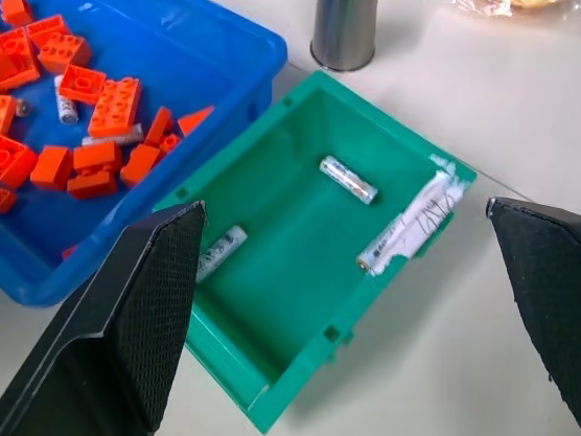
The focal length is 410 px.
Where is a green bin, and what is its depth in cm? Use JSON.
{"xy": [268, 396], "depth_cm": 19.2}
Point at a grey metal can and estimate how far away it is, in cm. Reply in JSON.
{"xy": [345, 9], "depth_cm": 31.6}
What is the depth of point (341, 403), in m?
0.232
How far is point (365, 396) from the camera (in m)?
0.234
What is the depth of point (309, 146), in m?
0.296
